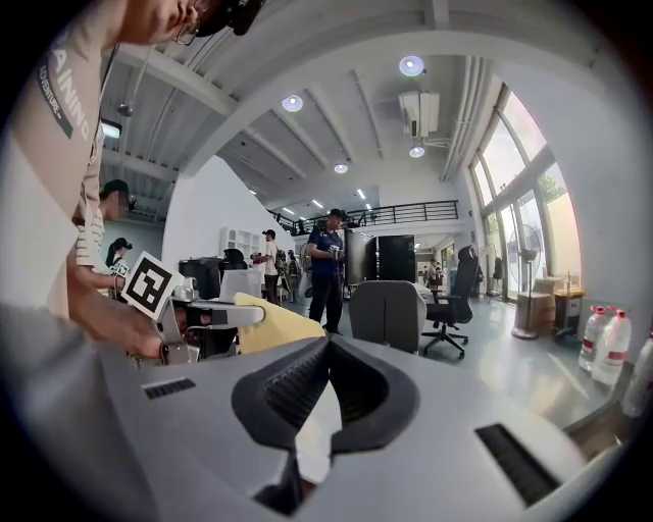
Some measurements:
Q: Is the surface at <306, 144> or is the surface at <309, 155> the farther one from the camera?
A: surface at <309, 155>
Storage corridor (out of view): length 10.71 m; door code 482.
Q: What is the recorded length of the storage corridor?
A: 10.71 m
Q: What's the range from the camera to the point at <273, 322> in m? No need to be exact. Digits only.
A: 0.2
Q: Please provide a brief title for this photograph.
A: Gripper View of a Bright Workshop
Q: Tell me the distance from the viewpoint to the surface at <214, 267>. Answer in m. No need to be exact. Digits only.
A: 1.8
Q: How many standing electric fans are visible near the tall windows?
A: There is one standing fan near the tall windows.
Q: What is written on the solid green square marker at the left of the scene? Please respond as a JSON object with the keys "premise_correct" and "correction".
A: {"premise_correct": false, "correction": "The square marker is not solid green; it bears a black-and-white pattern."}
